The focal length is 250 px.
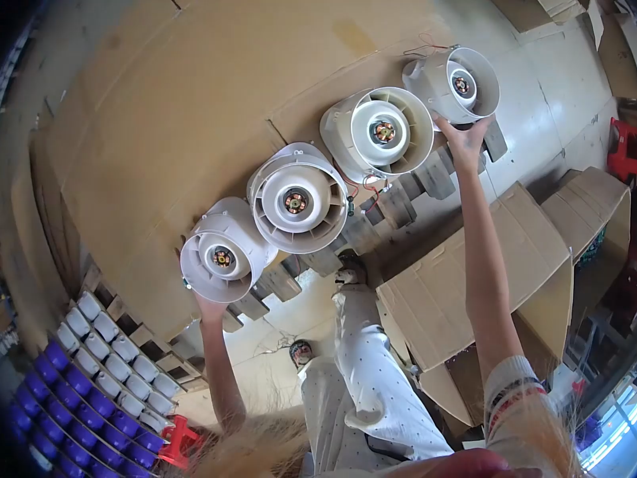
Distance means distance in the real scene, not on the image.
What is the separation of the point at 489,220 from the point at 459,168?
10.0cm

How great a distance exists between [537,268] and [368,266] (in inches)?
21.21

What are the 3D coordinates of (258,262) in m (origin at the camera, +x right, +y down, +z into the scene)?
(-0.086, 0.033, 0.342)

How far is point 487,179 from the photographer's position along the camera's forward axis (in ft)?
2.29

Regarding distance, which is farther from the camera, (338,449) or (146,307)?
(146,307)

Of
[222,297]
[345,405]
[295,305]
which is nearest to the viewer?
[222,297]

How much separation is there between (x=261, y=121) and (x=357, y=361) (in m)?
0.43

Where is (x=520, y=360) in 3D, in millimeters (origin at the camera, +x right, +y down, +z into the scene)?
(204, 127, 163)

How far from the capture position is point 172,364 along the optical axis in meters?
0.88

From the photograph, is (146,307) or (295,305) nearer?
(146,307)

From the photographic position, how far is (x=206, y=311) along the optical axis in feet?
1.25

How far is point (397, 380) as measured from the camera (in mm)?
364

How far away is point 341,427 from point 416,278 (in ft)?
1.21

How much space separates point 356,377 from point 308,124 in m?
0.43

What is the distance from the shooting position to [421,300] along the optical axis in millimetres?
454

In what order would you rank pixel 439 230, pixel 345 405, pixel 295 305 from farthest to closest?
pixel 295 305, pixel 439 230, pixel 345 405

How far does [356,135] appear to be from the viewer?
0.978ft

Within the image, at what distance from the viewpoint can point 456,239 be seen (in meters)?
0.46

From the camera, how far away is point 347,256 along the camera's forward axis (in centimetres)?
79.6

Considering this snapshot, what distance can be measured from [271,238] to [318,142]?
6.28 inches

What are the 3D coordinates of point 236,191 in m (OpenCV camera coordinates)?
(-0.130, -0.075, 0.367)

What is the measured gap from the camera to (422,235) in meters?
0.73
